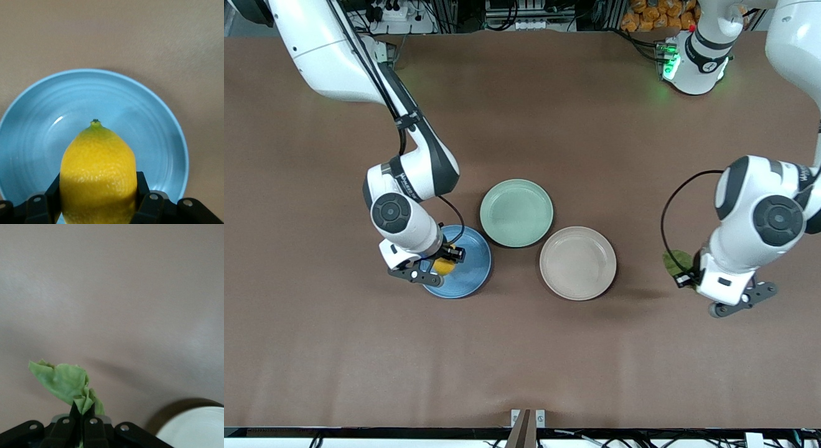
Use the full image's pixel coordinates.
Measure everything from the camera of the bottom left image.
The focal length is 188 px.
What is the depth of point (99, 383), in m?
0.324
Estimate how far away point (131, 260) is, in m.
0.302
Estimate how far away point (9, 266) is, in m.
0.306
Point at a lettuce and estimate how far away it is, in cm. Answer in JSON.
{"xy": [63, 381], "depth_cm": 15.0}
